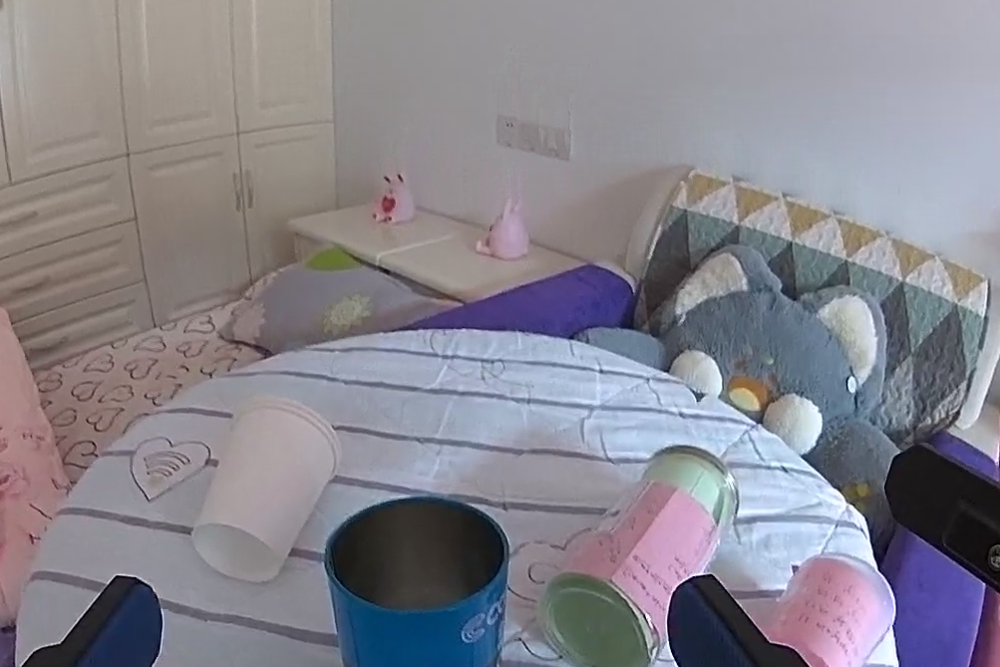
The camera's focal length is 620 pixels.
(1) How far away does the small pink cup at pixel <835, 609> sit from the point where this was shot (meters)?
Solution: Maybe 0.236m.
(2) How far away does the white paper cup at pixel <282, 452> sit from the point where this was shot (meters)?
Solution: Maybe 0.352m.
(3) How far away does the white nightstand sit from the point where this was shot (meters)?
Solution: Maybe 1.577m.
(4) Longest side of the white paper cup at pixel <282, 452> — how long (meters)?
Solution: Looks like 0.110m.
(5) Let's figure out how wide the white paper cup at pixel <282, 452> is. Report lengths in meters.
Solution: My estimate is 0.060m.
(6) I'd like to know the distance between the white nightstand at pixel <432, 253> and the small pink cup at pixel <835, 609>. Report lengths in meters.
Solution: Looks like 1.437m.
